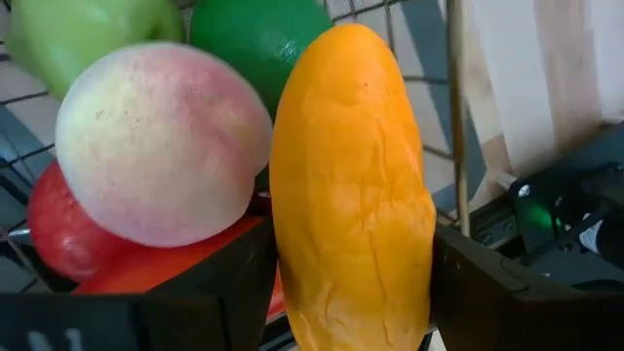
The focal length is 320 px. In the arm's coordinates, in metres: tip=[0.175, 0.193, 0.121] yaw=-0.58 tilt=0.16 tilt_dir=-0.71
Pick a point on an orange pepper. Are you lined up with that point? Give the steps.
Orange pepper: at (351, 195)
Going straight down, the gripper lands at: (346, 231)
Error right in the image ≈ -0.006 m
Error up in the image ≈ 0.025 m
Image right, in the arm's axes = (cos(yaw), sin(yaw)) = (cos(-0.58), sin(-0.58)) = (0.836, -0.548)
Image up, in the arm's axes = (-sin(yaw), cos(yaw)) = (0.548, 0.836)
Move = error right × image right + error up × image up = -0.006 × (0.836, -0.548) + 0.025 × (0.548, 0.836) = (0.009, 0.024) m
Goal = tip + move = (0.175, 0.193) + (0.009, 0.024) = (0.184, 0.217) m
Distance to move = √(0.009² + 0.024²) = 0.026 m
Lined up (within 0.02 m)? 0.026 ≥ 0.02, so no
